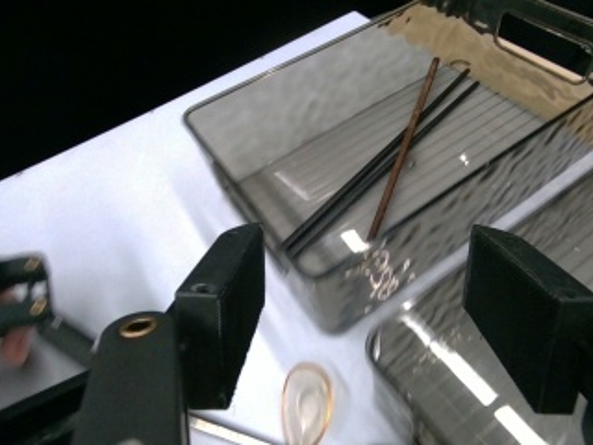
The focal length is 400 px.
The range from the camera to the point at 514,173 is 9 in.
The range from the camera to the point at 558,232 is 9 in.
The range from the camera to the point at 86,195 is 14 in.
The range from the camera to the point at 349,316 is 9 in.
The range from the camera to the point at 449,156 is 12 in.
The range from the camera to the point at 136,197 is 13 in.
